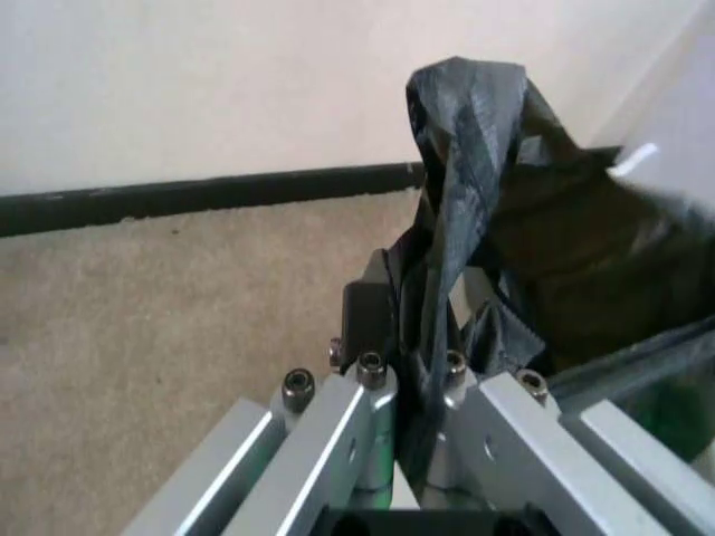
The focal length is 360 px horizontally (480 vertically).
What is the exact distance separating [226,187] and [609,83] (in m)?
0.833

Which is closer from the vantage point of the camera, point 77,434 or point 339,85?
point 77,434

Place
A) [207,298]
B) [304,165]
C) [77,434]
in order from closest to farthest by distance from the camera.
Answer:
[77,434], [207,298], [304,165]

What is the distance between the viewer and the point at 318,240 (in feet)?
2.130

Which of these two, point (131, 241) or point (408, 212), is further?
point (408, 212)

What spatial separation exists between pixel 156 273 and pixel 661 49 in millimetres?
1073

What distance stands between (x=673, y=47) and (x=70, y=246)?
47.88 inches

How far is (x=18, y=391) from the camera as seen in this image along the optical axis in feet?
1.402

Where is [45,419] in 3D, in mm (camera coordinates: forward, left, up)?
(420, 371, -135)

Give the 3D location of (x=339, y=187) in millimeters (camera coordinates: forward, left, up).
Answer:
(698, 37, 117)

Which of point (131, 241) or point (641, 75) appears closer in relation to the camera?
point (131, 241)

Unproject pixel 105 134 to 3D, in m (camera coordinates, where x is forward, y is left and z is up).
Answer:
(0.492, 0.349, 0.138)

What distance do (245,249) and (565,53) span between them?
66.8 centimetres

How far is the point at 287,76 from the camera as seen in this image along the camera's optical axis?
21.08 inches

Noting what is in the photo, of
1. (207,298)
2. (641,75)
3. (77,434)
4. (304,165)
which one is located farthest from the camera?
(641,75)

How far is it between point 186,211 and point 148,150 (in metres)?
0.100

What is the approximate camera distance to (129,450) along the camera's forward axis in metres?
0.424

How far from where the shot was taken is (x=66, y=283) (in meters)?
0.505

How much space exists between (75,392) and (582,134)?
1068 millimetres

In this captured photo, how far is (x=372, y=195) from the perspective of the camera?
2.409 feet

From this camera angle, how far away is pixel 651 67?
32.40 inches

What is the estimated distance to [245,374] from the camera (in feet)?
1.643

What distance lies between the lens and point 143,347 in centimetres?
48.6
